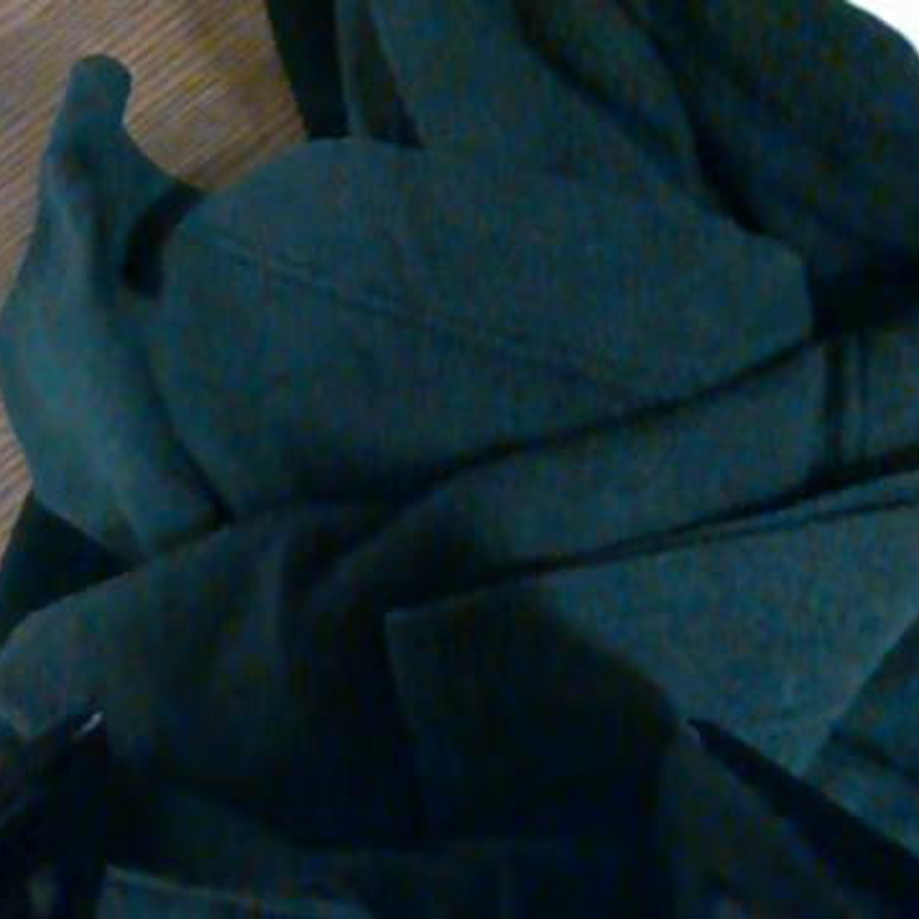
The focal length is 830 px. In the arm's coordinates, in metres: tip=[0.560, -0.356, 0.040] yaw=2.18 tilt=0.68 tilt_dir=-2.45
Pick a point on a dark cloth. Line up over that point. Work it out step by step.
Dark cloth: pixel (639, 407)
Going straight down, the gripper lands at: (385, 758)
Gap right in the picture ~ 0.033 m
Gap up in the picture ~ 0.043 m
Picture right, in the arm's axes = (cos(yaw), sin(yaw)) = (cos(2.18), sin(2.18)) = (-0.572, 0.820)
Picture up, in the arm's axes = (-sin(yaw), cos(yaw)) = (-0.820, -0.572)
Move = gap right * picture right + gap up * picture up = 0.033 * (-0.572, 0.820) + 0.043 * (-0.820, -0.572) = (-0.054, 0.002) m
New position = tip + move = (0.560, -0.356) + (-0.054, 0.002) = (0.506, -0.354) m
Distance to move = sqrt((-0.054)**2 + 0.002**2) = 0.054 m
Lined up before the move (within 0.02 m)? 0.054 >= 0.02, so no
